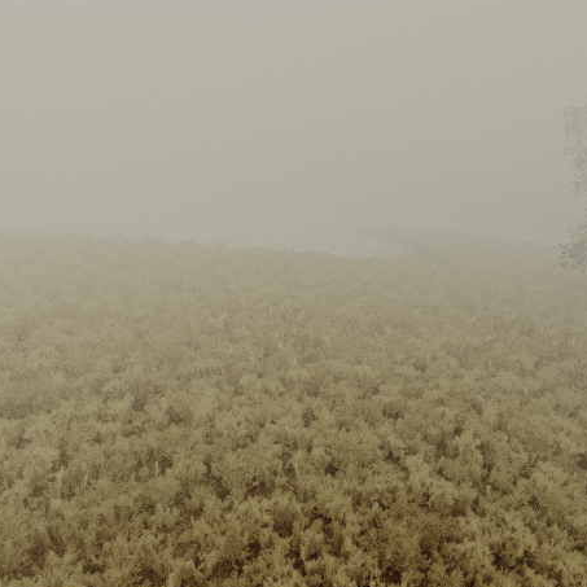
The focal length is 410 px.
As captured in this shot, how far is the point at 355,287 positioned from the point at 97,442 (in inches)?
508

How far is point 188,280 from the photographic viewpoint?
16563mm

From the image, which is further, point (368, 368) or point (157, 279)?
point (157, 279)

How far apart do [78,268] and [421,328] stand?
13.5 metres

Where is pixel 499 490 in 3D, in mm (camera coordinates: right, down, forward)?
(3759, 3587, 7248)

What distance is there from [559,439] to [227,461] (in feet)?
21.1

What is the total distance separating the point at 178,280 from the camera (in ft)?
55.8

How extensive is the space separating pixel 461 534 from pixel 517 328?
953 centimetres

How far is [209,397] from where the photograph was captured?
8.71 meters

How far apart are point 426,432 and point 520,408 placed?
289cm

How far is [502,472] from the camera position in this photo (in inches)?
286

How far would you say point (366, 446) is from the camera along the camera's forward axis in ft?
23.9

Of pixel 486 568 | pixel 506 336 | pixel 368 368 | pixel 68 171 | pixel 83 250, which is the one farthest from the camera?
pixel 68 171

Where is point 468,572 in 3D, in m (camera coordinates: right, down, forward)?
(2.48, 3.93, 5.65)

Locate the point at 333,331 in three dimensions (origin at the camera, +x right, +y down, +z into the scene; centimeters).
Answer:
(125, 115, 1251)

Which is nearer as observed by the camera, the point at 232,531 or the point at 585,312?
the point at 232,531

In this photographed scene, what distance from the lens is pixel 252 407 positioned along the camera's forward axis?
9234 mm

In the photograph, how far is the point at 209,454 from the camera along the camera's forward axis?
24.6 feet

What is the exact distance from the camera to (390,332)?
1299 cm

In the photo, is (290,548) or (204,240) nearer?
(290,548)

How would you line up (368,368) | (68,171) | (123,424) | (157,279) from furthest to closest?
(68,171) > (157,279) > (368,368) > (123,424)

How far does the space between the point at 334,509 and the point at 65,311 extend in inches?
407
